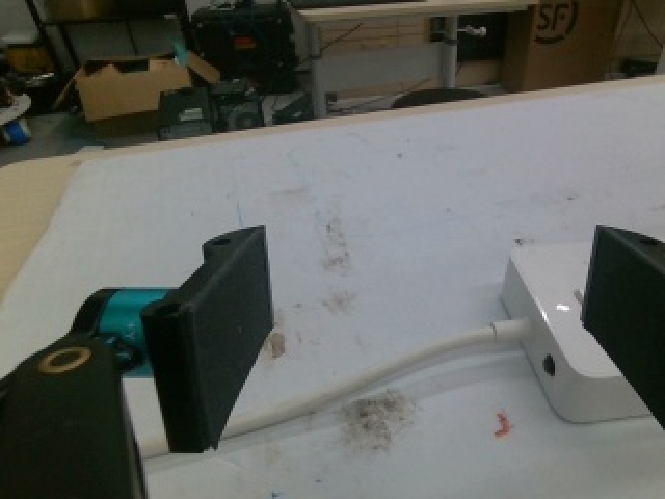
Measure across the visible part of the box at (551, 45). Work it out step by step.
True size: about 58.5 cm
Edge pixels: (506, 45), (612, 45)
Size in pixels = 612 - 506 = 106 px
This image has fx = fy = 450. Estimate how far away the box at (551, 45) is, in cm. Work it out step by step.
Depth = focal length * true size / size in pixels = 450 * 58.5 / 106 = 248.3 cm
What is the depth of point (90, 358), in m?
0.061
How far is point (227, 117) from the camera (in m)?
1.587
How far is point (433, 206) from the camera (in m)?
0.333
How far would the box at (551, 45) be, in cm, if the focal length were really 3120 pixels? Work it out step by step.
Depth = focal length * true size / size in pixels = 3120 * 58.5 / 106 = 1721.9 cm
